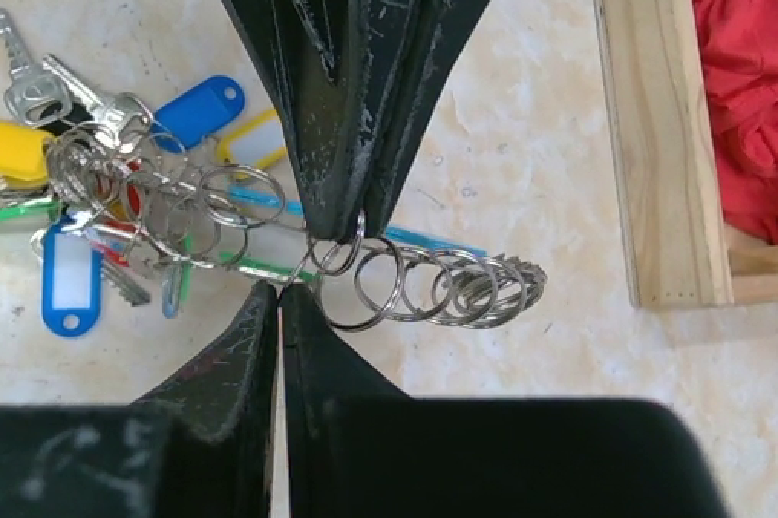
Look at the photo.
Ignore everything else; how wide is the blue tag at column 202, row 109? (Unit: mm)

22 mm

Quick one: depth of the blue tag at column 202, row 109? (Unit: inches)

Looks like 10.6 in.

